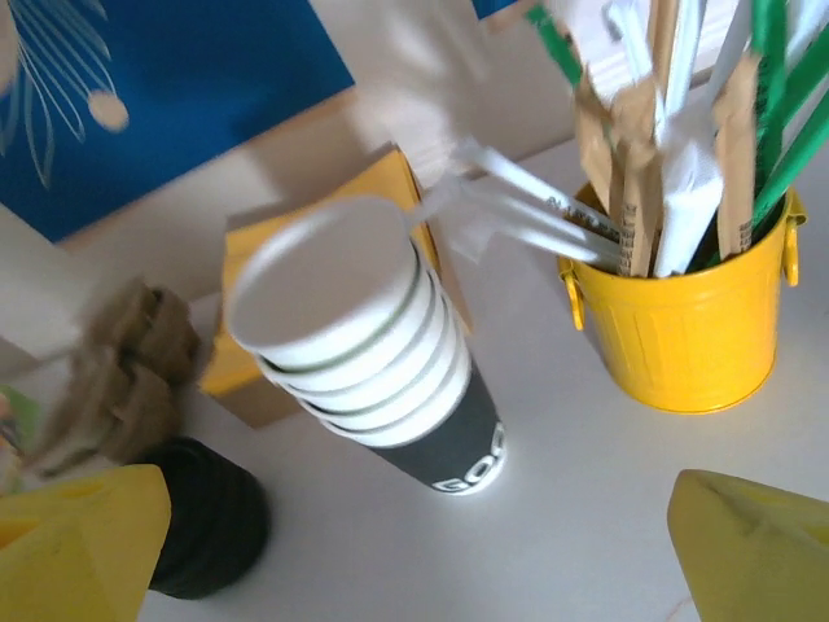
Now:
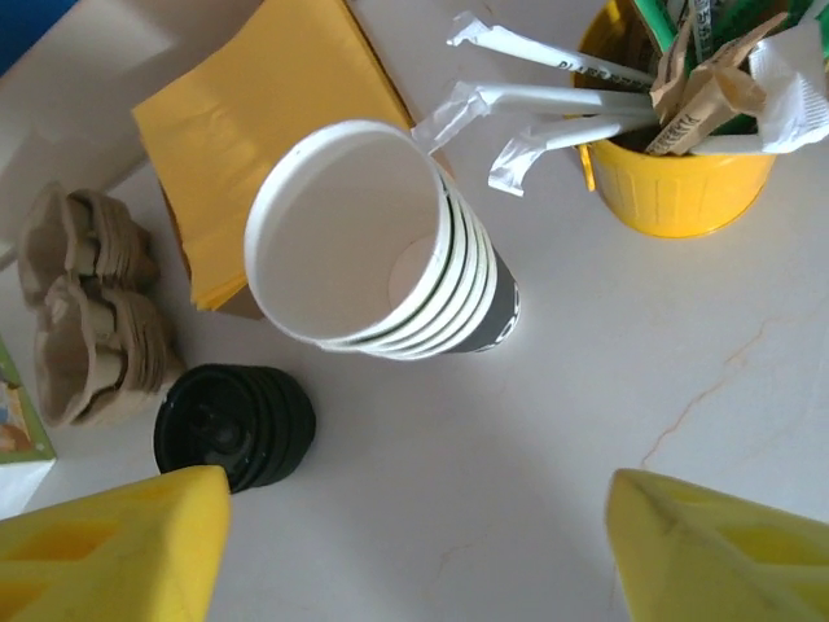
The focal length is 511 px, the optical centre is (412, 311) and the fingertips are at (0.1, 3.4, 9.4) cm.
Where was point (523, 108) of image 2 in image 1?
[507, 216]
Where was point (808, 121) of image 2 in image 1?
[703, 174]
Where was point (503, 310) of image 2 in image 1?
[476, 438]
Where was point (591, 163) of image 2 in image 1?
[578, 300]
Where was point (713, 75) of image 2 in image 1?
[629, 146]
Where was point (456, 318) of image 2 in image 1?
[409, 392]
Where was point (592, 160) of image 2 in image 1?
[580, 297]
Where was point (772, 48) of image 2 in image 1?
[672, 126]
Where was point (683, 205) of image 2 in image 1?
[669, 357]
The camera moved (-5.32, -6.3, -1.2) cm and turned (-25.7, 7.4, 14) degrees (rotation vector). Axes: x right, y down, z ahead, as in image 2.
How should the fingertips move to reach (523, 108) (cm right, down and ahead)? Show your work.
Match in image 1: (507, 216)
Lens distortion: small
With the camera's turn undone = (507, 216) rotated by (25.7, -7.4, -14) degrees = (390, -76)
Parallax in y = -76 - 108 = -184 px
Pixels from centre = -76 - 311 = -387 px
Depth = (focal length * move down - pixels from centre * move ahead) / parallax = (511 * (-6.3) - (-387) * (-1.2)) / (-184) = (-3219.3 - 464.4) / (-184) = -3683.7 / (-184) = 20.0 cm
Right of the camera = (x - centre x) * depth / focal length = (523 - 412) * 20.0 / 511 = 4.3 cm
Down from the camera = (y - centre y) * depth / focal length = (108 - 311) * 20.0 / 511 = -7.9 cm
From the fingertips = (right, down, depth) - fingertips = (4.3, -7.9, 20.0) - (0.1, 3.4, 9.4) = (4.2, -11.3, 10.6) cm
Between the fingers? no
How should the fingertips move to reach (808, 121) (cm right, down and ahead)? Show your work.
Match in image 1: (703, 174)
Lens distortion: small
With the camera's turn undone = (703, 174) rotated by (25.7, -7.4, -14) degrees = (611, -188)
Parallax in y = -188 - 121 = -309 px
Pixels from centre = -188 - 311 = -499 px
Depth = (focal length * move down - pixels from centre * move ahead) / parallax = (511 * (-6.3) - (-499) * (-1.2)) / (-309) = (-3219.3 - 598.8) / (-309) = -3818.1 / (-309) = 12.4 cm
Right of the camera ≈ 9.8 cm
Down from the camera ≈ -4.7 cm
From the fingertips = (right, down, depth) - fingertips = (9.8, -4.7, 12.4) - (0.1, 3.4, 9.4) = (9.7, -8.1, 3.0) cm
Between the fingers? no
